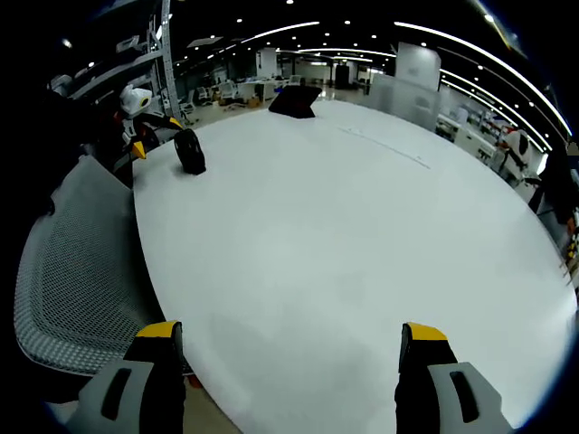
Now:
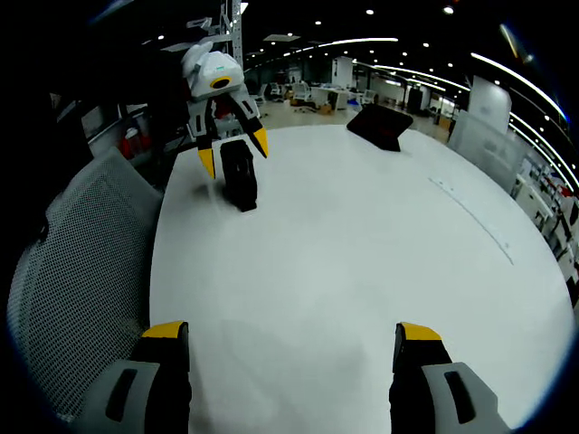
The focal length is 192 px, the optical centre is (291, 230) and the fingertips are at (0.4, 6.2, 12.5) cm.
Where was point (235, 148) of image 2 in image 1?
[184, 134]
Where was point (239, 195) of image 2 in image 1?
[191, 165]
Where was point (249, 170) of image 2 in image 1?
[197, 146]
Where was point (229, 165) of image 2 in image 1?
[182, 145]
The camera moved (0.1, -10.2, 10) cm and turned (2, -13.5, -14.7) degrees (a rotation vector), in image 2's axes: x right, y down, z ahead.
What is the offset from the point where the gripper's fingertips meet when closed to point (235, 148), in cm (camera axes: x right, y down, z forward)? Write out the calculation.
Same point in image 1: (184, 134)
Lens distortion: too large to triangulate
Estimated depth ≈ 26.9 cm
Right of the camera ≈ -8.7 cm
Down from the camera ≈ -12.6 cm
From the fingertips = (right, down, depth) - fingertips = (-8.7, -12.6, 26.9) - (0.4, 6.2, 12.5) = (-9.1, -18.8, 14.4) cm
If I closed now, would that point be between the fingertips? no
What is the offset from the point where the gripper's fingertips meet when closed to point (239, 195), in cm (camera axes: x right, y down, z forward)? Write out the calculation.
Same point in image 1: (191, 165)
Lens distortion: too large to triangulate
Estimated depth ≈ 27.1 cm
Right of the camera ≈ -7.7 cm
Down from the camera ≈ -5.1 cm
From the fingertips = (right, down, depth) - fingertips = (-7.7, -5.1, 27.1) - (0.4, 6.2, 12.5) = (-8.1, -11.3, 14.6) cm
If I closed now, would that point be between the fingertips? no
